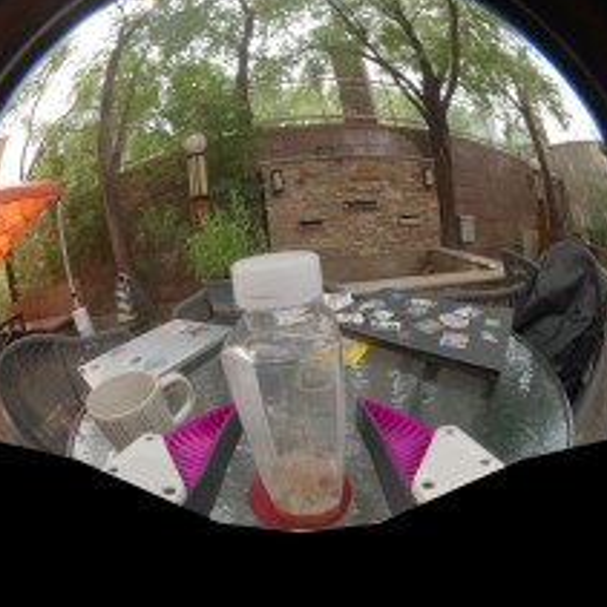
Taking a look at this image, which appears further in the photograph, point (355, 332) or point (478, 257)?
point (478, 257)

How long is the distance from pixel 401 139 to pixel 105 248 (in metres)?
4.720

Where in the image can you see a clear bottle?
[291,386]

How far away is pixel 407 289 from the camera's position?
164.6 centimetres

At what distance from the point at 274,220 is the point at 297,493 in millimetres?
3302

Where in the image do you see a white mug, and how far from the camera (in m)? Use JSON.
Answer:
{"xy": [128, 404], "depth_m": 0.219}

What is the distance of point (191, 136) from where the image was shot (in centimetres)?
199.2

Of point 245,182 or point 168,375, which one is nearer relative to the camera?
point 168,375

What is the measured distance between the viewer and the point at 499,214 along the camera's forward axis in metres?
3.384

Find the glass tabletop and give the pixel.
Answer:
[510, 415]

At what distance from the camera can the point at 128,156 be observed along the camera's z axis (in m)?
2.346

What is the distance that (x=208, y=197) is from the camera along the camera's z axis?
2417mm

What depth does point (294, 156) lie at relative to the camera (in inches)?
118.13

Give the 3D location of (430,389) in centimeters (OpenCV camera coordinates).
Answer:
(16.3, 11.1, 28.1)

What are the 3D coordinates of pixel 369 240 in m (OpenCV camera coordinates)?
(0.910, -0.870, 3.306)

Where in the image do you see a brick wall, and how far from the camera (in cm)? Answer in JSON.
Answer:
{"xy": [366, 191], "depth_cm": 311.2}

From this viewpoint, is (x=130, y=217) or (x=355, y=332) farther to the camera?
(x=130, y=217)

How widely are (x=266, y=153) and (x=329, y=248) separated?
1609 millimetres

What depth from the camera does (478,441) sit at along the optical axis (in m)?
0.176

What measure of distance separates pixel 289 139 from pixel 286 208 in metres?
1.053

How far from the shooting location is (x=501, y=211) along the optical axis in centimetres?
336.4

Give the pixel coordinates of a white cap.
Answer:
(277,277)
